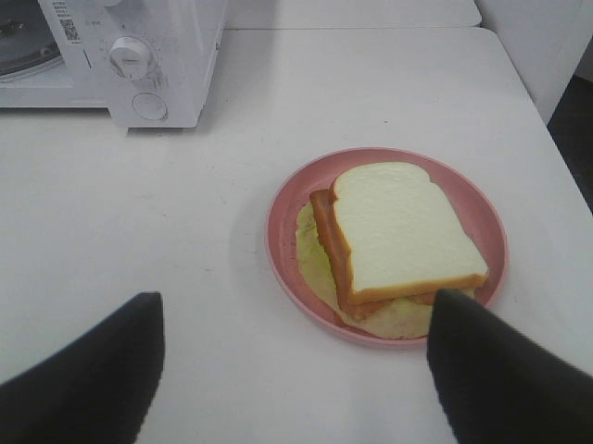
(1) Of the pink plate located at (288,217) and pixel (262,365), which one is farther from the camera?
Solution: the pink plate located at (288,217)
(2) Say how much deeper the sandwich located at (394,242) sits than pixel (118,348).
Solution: about 27.8 centimetres
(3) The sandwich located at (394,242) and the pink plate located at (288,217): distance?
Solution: about 10.9 centimetres
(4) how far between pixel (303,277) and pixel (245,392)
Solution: about 10.1 centimetres
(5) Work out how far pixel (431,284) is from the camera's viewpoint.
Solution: about 34.9 centimetres
